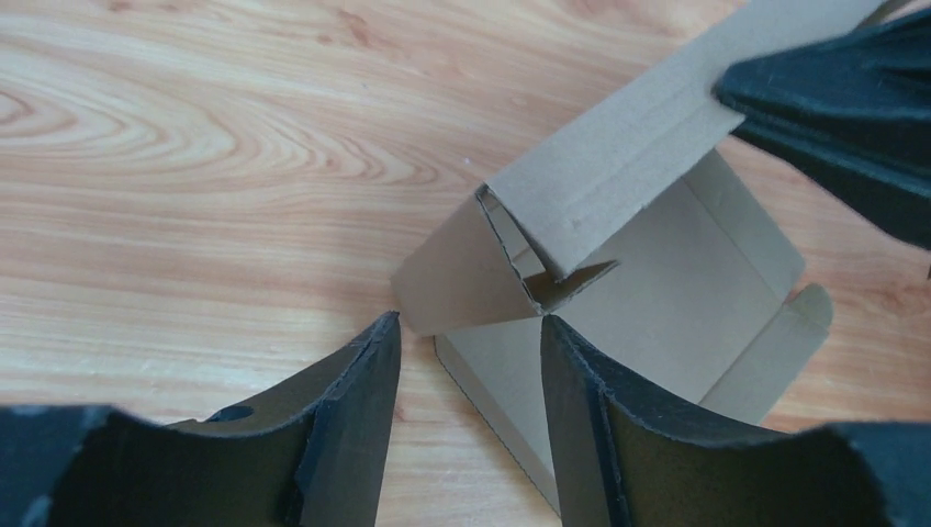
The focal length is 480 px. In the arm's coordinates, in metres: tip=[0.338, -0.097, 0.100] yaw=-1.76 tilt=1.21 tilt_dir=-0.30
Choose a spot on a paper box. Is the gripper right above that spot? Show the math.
Paper box: pixel (668, 273)
Going straight down, the gripper lands at: (469, 323)
Gap right in the picture ≈ 0.151 m
Gap up in the picture ≈ 0.056 m
Picture right, in the arm's axes = (cos(yaw), sin(yaw)) = (cos(-1.76), sin(-1.76)) = (-0.188, -0.982)
Picture up, in the arm's axes = (-sin(yaw), cos(yaw)) = (0.982, -0.188)
Move = gap right * picture right + gap up * picture up = 0.151 * (-0.188, -0.982) + 0.056 * (0.982, -0.188) = (0.027, -0.159) m
New position = tip + move = (0.338, -0.097) + (0.027, -0.159) = (0.365, -0.256) m
Length of the move = sqrt(0.027^2 + (-0.159)^2) = 0.161 m
Lined up (within 0.02 m)? 0.161 >= 0.02, so no
